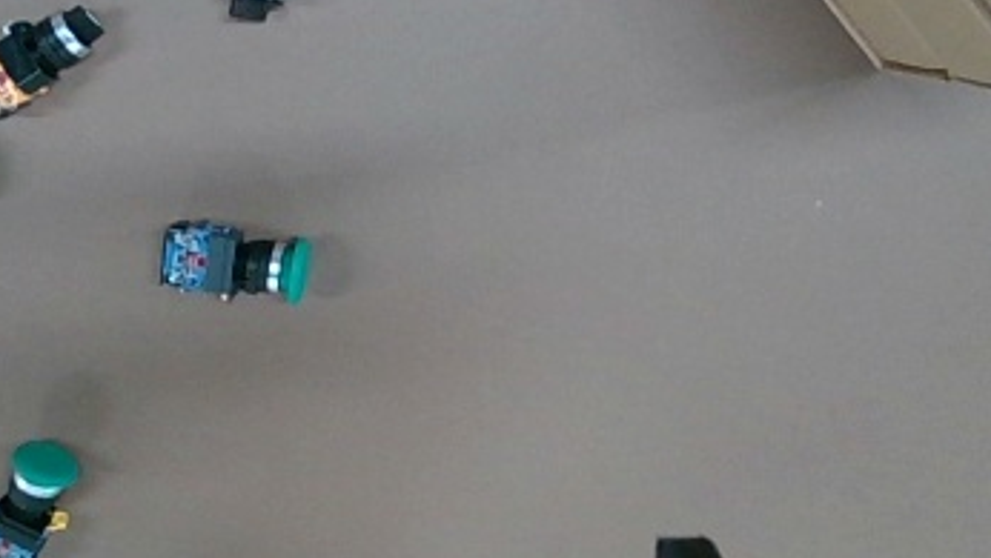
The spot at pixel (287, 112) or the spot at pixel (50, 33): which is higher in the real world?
spot at pixel (50, 33)
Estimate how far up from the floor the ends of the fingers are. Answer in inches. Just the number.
18.2
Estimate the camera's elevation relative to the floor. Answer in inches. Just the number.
24.2
